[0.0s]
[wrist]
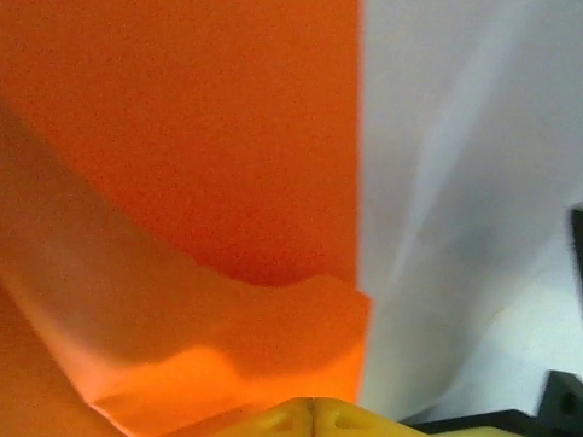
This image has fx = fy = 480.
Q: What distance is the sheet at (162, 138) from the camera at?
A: It's 7.3 cm away.
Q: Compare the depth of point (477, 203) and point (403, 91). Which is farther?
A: Point (477, 203) sits farther back.
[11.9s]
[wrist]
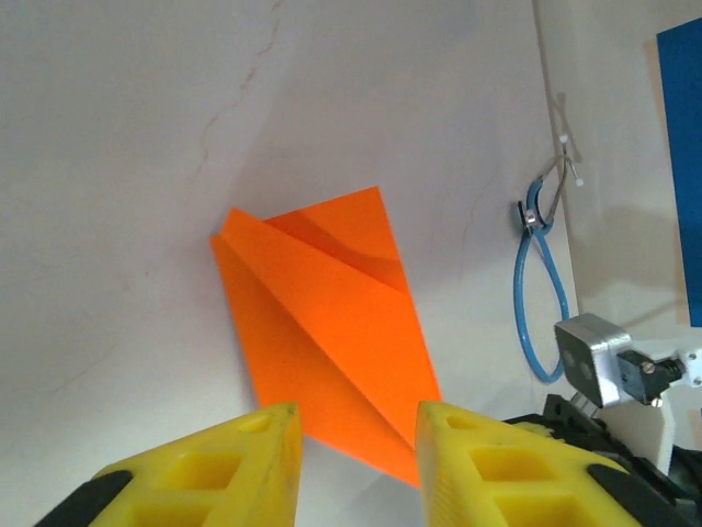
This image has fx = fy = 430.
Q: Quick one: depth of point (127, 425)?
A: Somewhere near 20.0 cm.
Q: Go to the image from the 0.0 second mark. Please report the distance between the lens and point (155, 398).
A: It's 7.9 cm away.
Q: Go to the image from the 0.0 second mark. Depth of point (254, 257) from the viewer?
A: The camera is 9.0 cm from point (254, 257).
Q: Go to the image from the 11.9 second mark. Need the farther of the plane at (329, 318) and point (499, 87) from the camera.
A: My answer is point (499, 87).
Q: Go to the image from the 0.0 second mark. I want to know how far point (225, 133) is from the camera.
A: Its depth is about 8.0 cm.
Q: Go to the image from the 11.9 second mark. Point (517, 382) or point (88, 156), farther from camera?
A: I'd go with point (517, 382).
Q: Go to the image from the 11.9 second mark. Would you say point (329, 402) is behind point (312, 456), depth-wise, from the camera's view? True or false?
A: False.
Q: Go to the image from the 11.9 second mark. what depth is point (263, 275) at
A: I'd estimate 21.3 cm.
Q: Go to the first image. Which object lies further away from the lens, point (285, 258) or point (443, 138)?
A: Point (443, 138), I'd say.
